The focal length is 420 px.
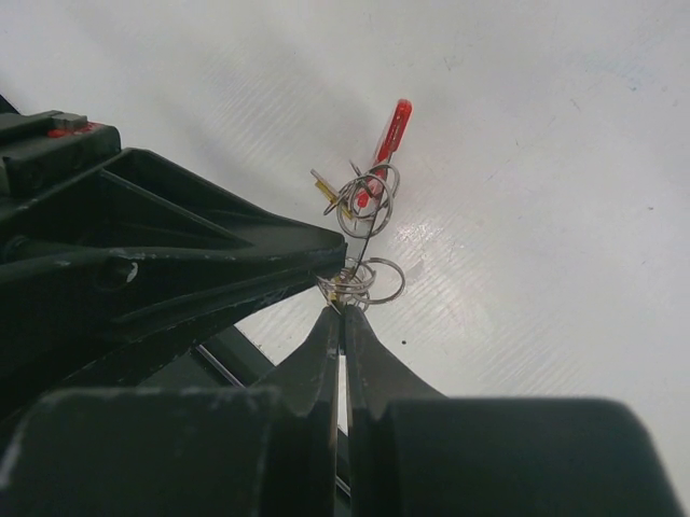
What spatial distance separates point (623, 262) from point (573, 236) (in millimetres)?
39

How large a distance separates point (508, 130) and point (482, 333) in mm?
137

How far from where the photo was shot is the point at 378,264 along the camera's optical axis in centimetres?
28.9

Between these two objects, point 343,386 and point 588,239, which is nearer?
point 343,386

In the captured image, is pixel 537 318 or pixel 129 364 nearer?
pixel 129 364

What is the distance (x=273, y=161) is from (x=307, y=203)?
0.036m

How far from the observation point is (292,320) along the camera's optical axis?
29.8 cm

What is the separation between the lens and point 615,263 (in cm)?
28.1

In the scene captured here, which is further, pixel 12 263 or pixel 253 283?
pixel 253 283

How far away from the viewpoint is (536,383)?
295mm

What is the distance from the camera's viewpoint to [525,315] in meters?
0.289

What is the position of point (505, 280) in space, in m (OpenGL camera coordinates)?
(0.109, -0.011, -0.287)

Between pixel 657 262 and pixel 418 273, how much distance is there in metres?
0.160

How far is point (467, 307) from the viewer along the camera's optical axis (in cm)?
29.0

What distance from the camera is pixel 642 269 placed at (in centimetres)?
28.1

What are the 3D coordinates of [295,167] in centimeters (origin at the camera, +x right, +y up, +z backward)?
(-3.4, 6.5, -28.3)

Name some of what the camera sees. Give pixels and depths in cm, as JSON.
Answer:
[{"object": "red clip", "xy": [394, 130], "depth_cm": 27.5}]

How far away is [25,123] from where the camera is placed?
0.368 ft
